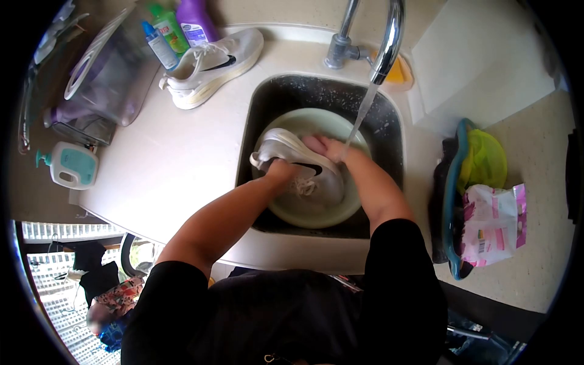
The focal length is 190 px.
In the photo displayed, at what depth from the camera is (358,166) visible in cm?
38.6

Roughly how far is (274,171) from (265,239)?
5.50 inches

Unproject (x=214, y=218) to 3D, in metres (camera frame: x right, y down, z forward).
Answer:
(-0.120, 0.064, 0.260)

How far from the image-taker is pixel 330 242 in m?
0.352

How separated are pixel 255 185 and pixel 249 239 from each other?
4.60 inches

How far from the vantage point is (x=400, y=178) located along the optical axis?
41.6cm

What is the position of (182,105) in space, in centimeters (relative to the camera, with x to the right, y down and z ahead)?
(-26.6, -16.7, 36.3)

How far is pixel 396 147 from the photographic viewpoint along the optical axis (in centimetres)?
44.6

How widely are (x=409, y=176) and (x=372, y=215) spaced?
0.157 m

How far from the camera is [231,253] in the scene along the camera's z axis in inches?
13.70

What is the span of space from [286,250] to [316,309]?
0.173 metres

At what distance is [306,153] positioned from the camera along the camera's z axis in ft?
1.508

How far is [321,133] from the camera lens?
56.2 cm

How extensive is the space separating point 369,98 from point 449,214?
0.280 meters

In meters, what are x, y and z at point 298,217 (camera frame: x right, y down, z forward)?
(0.009, 0.107, 0.474)

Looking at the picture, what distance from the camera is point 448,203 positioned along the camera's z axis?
0.281 m

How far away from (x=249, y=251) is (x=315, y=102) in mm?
459

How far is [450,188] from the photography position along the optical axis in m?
0.282
